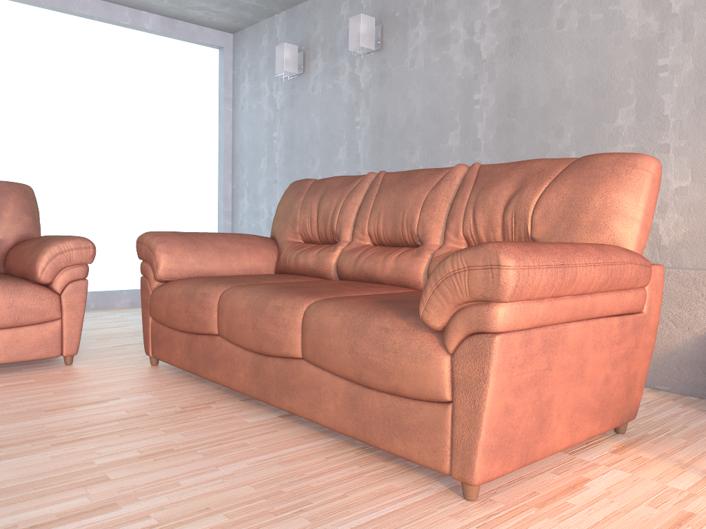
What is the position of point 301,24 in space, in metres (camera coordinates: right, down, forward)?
(-0.41, -1.91, 4.85)

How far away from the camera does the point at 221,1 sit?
4.83 m

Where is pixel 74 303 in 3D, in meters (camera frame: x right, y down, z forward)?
(-1.34, 0.19, 2.93)

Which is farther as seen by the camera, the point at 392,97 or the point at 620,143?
the point at 392,97

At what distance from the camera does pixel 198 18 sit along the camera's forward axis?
523 centimetres

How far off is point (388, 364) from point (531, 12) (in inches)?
97.4

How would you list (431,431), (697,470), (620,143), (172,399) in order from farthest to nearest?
(620,143) → (172,399) → (697,470) → (431,431)

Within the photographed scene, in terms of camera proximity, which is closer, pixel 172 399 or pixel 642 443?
pixel 642 443

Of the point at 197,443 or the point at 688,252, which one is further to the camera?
the point at 688,252

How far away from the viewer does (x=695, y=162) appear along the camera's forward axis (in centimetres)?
271

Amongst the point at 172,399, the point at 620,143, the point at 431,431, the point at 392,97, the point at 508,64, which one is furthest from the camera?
the point at 392,97

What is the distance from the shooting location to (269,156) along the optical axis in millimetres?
5237

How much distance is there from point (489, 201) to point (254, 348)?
103 centimetres

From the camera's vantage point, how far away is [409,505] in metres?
1.51

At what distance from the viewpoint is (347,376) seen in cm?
183

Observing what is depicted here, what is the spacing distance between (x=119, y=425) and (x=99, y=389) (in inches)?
20.4

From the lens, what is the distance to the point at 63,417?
216 cm

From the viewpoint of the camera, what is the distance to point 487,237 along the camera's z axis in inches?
90.8

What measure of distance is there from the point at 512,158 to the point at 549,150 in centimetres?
23

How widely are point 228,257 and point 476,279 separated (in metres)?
1.85

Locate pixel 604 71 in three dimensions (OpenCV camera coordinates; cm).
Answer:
(124, -95, 301)

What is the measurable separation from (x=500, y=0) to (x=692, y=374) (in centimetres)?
222

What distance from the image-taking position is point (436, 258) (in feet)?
7.80
